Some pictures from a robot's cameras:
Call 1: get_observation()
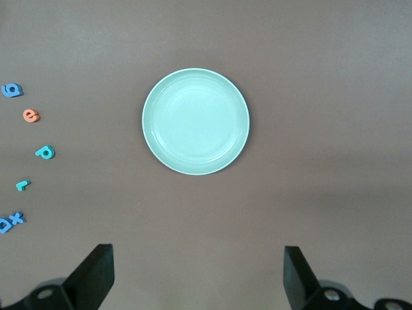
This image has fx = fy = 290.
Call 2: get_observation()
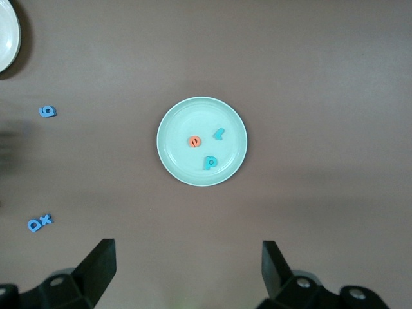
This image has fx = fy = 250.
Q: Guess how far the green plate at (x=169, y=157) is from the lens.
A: About 56.8 cm.
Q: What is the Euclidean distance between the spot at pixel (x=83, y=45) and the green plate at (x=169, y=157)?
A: That's roughly 30.8 cm.
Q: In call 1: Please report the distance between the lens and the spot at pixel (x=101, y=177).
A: The camera is 60.5 cm from the spot at pixel (x=101, y=177).
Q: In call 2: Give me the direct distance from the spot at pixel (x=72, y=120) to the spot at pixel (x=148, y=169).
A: About 20.8 cm.
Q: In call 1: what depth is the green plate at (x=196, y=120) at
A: Approximately 55.5 cm.
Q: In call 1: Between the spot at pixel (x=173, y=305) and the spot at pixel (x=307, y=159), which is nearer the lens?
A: It's the spot at pixel (x=307, y=159).
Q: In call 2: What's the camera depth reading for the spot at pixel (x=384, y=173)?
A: About 56.9 cm.
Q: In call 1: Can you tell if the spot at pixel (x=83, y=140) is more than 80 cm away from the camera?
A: no
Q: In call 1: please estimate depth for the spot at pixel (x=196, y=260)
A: Maybe 63.2 cm.
